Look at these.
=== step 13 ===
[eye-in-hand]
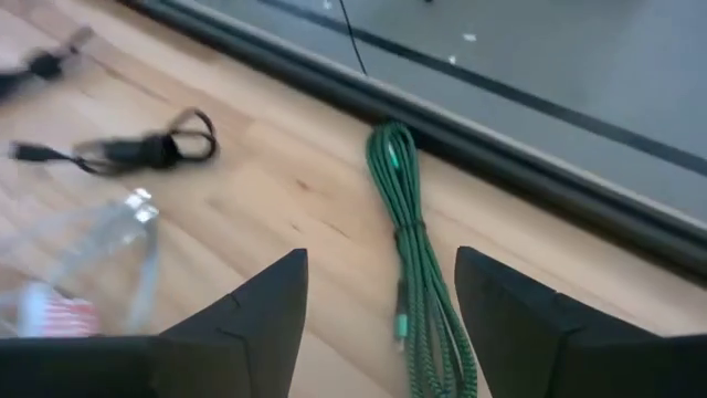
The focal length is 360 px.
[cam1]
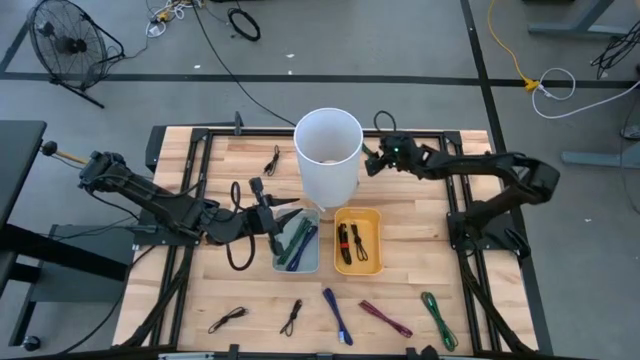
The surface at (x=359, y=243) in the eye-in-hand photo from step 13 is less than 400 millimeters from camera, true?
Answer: yep
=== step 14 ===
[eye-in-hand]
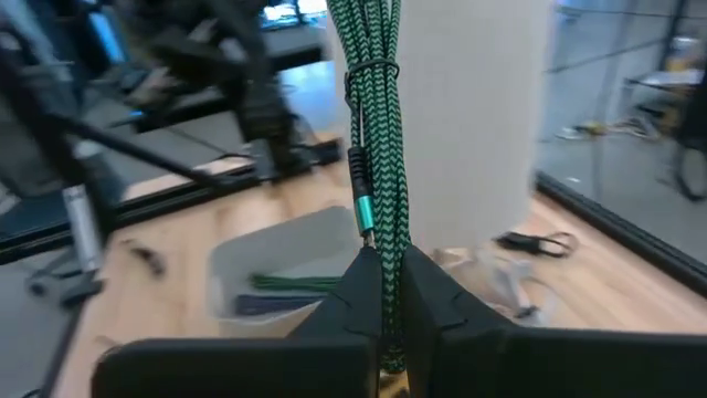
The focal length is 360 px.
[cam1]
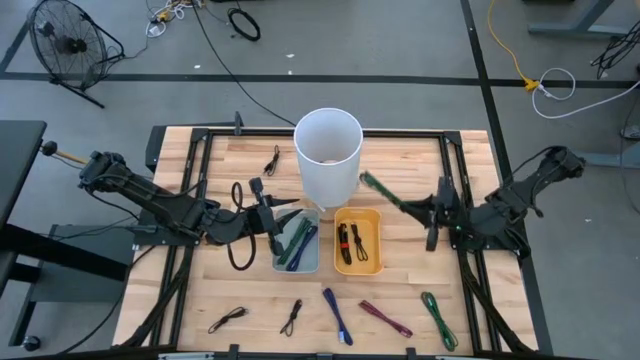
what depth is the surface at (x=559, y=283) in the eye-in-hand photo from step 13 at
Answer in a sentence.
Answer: The camera is separated from the surface at (x=559, y=283) in the eye-in-hand photo from step 13 by 191 millimeters.
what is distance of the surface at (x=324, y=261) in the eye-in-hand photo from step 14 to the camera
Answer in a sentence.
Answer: From the lens, the surface at (x=324, y=261) in the eye-in-hand photo from step 14 is about 526 millimeters away.
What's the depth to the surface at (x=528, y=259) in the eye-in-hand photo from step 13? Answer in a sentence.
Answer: The scene depth at the surface at (x=528, y=259) in the eye-in-hand photo from step 13 is 199 millimeters.
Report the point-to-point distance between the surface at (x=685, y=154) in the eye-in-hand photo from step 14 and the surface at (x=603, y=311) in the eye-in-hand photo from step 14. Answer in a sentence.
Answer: Between the surface at (x=685, y=154) in the eye-in-hand photo from step 14 and the surface at (x=603, y=311) in the eye-in-hand photo from step 14, the distance is 2367 millimeters.
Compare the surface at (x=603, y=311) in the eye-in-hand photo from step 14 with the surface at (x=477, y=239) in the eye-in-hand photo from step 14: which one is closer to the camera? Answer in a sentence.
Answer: Looking at the surface at (x=603, y=311) in the eye-in-hand photo from step 14 and the surface at (x=477, y=239) in the eye-in-hand photo from step 14, the camera sits closer to the surface at (x=477, y=239) in the eye-in-hand photo from step 14.
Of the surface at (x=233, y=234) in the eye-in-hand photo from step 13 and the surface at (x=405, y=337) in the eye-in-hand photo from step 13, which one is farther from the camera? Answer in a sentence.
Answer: When the surface at (x=405, y=337) in the eye-in-hand photo from step 13 and the surface at (x=233, y=234) in the eye-in-hand photo from step 13 are compared by camera distance, the farther is the surface at (x=233, y=234) in the eye-in-hand photo from step 13.
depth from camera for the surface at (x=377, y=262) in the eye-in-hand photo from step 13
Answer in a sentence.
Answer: Relative to the camera, the surface at (x=377, y=262) in the eye-in-hand photo from step 13 sits at a depth of 204 millimeters.
